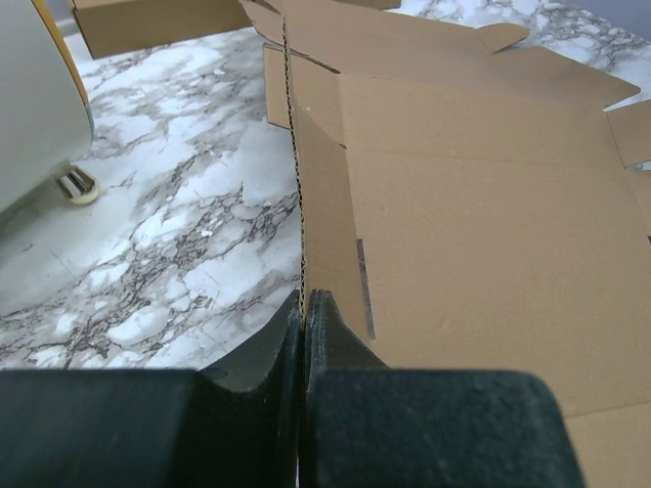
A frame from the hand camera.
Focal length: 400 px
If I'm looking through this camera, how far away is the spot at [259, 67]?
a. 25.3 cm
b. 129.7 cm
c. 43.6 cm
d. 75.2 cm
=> c
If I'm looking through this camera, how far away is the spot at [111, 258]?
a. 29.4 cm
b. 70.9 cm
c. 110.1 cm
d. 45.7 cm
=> a
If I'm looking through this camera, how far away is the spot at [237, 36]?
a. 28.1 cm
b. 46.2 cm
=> b
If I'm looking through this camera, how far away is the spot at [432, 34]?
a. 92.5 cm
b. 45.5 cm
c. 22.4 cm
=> b
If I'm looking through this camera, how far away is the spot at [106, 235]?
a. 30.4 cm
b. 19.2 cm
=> a
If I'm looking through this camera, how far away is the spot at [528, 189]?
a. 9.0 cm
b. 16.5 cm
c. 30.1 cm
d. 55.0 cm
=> c
